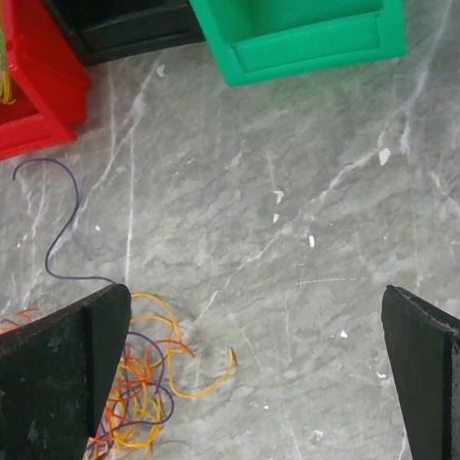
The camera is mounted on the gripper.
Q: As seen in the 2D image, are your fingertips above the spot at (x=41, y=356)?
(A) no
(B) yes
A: (B) yes
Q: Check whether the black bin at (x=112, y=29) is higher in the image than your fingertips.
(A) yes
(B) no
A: (A) yes
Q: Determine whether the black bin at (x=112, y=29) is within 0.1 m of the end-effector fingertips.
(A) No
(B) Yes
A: (A) No
